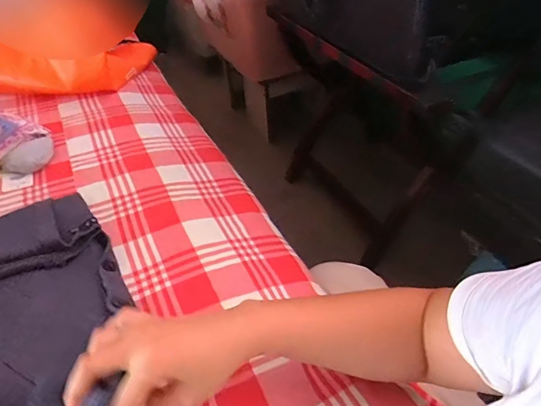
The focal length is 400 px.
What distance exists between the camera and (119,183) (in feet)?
2.256

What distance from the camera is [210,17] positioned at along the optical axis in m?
1.376

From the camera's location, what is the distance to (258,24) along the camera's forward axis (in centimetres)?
116.8

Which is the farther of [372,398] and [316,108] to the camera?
[316,108]

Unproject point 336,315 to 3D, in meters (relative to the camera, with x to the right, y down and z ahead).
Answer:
(0.065, 0.110, 0.414)

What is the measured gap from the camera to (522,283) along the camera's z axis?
30.3 centimetres

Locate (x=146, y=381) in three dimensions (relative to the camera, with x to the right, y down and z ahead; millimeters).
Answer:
(-94, 134, 321)

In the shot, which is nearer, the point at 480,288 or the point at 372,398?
the point at 480,288

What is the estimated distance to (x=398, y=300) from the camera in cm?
43.6

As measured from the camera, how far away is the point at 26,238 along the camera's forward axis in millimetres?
562

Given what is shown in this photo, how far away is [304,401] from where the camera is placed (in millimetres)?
442

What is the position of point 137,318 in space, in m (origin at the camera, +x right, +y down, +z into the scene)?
(-0.121, 0.103, 0.378)

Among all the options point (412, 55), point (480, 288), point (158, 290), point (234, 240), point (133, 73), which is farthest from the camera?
point (133, 73)

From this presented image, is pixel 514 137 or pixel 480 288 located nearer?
pixel 480 288

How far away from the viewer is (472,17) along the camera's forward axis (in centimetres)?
63.5

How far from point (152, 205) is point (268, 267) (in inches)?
8.37

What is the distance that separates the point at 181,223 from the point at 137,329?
0.271m

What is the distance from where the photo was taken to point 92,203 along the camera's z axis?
0.658 meters

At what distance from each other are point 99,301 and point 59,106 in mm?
604

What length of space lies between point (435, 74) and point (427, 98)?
103 mm

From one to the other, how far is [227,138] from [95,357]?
1.551 metres

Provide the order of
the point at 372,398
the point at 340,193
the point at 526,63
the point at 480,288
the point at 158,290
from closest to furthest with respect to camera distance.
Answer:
the point at 480,288 < the point at 372,398 < the point at 158,290 < the point at 526,63 < the point at 340,193

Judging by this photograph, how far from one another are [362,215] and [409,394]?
0.732 metres
